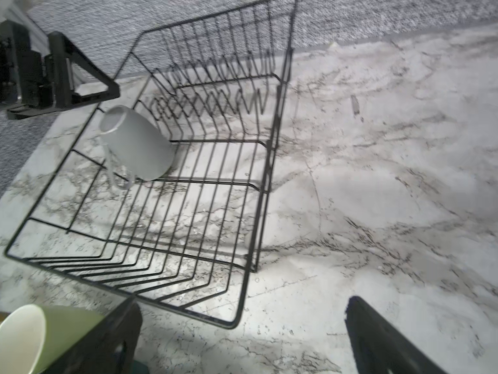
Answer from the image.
(1) Would the gripper fingertips undershoot the dish rack near (163, 242) given a forward move of 110 mm? (Y/N)
Solution: Y.
(2) which direction does the pale yellow-green mug near (16, 344) need to be dragged to reach the dish rack near (163, 242), right or left?
Solution: Right.
(3) Should the gripper move down or up in the image if it needs to back off from the pale yellow-green mug near (16, 344)?
Solution: Up.
